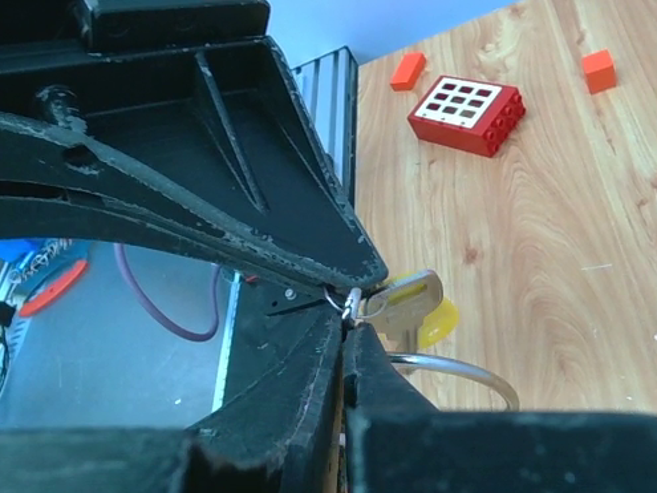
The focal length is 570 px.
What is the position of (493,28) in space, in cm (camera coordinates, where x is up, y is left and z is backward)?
(25.3, -19.2, -65.4)

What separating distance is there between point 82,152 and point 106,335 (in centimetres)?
58.4

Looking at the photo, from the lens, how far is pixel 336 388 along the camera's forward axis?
0.334 feet

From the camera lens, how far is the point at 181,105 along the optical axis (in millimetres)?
168

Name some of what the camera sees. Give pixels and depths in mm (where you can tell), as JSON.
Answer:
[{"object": "pale yellow tag", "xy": [441, 324], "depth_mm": 172}, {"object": "keyring", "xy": [465, 372]}, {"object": "red block", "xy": [465, 112], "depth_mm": 547}]

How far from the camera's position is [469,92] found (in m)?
0.559

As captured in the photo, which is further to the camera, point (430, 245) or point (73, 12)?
point (430, 245)

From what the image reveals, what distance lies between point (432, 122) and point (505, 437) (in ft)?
1.822

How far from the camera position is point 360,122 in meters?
0.672

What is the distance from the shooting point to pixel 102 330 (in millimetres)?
687

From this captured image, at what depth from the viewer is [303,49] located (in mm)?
791

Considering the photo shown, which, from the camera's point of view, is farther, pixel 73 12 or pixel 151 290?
pixel 151 290

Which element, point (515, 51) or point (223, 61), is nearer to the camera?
point (223, 61)

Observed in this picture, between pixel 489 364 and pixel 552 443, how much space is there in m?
0.411

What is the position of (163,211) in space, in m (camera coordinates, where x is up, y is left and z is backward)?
(0.009, 0.042, -0.148)

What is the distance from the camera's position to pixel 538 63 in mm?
583

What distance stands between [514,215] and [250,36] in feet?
1.212

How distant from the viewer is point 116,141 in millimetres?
155
